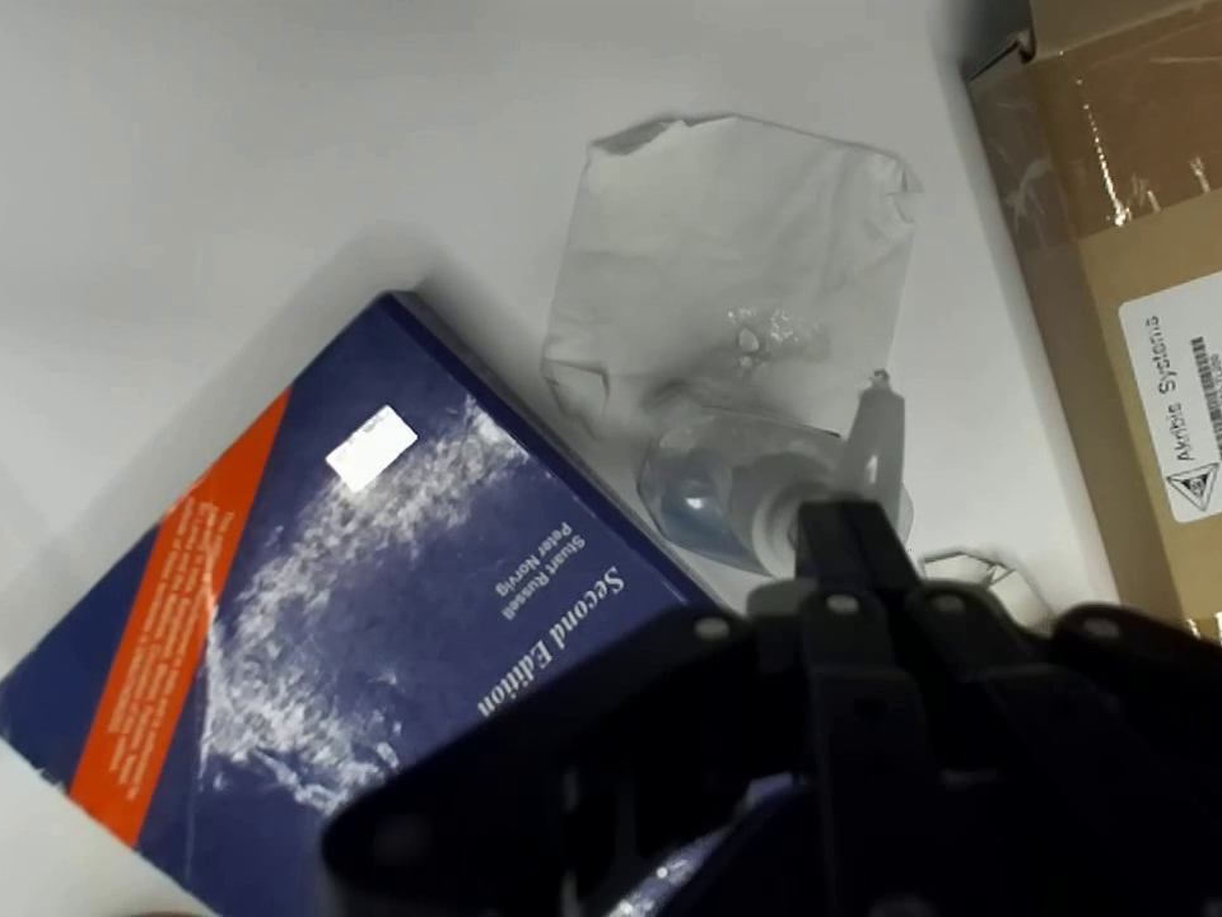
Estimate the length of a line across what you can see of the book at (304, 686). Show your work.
Real span ≈ 17.3 cm
Edge pixels: (139, 852), (550, 442)
Span in the image = √((550 − 139)² + (852 − 442)²) = 581 px
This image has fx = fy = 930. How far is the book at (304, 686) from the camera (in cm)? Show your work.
Distance from the camera = focal length × real span / span in the image = 930 × 17.3 / 581 = 27.7 cm
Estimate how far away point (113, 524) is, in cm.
31.5
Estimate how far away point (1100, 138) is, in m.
0.294
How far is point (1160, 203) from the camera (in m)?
0.298
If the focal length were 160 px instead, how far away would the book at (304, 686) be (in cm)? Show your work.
Distance from the camera = focal length × real span / span in the image = 160 × 17.3 / 581 = 4.8 cm
